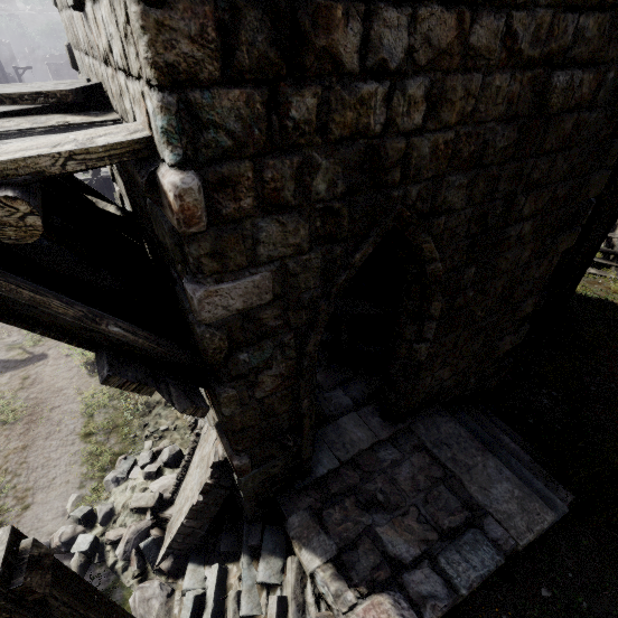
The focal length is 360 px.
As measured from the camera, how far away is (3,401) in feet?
27.5

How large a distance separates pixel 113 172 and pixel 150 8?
19.0 feet

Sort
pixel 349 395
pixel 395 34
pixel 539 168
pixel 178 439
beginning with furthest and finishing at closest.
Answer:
pixel 178 439 → pixel 349 395 → pixel 539 168 → pixel 395 34

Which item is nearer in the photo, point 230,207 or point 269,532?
point 230,207

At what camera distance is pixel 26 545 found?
153cm

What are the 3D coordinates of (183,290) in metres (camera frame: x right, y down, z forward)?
(-1.25, -0.18, 3.55)

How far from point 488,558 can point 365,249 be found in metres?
4.48

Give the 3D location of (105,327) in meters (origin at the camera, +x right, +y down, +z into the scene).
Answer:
(-1.73, 0.16, 3.02)

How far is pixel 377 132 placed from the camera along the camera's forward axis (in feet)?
9.55

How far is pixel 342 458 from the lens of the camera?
5.76 meters

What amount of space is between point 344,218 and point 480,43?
1.71 m

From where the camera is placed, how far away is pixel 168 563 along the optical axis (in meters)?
5.24

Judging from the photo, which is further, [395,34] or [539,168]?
[539,168]

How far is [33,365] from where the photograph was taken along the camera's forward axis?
372 inches

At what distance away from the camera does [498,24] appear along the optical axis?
298cm

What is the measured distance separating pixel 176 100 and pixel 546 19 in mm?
3276

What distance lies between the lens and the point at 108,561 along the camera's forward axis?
5.48 metres

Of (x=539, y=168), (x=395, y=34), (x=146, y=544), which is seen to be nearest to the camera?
(x=395, y=34)

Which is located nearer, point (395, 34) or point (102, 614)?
point (102, 614)

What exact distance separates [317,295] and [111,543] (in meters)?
5.46

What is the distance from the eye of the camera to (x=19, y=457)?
7.07 metres

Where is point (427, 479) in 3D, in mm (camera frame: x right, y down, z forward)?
(1870, 2714, 5579)

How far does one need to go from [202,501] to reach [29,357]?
311 inches
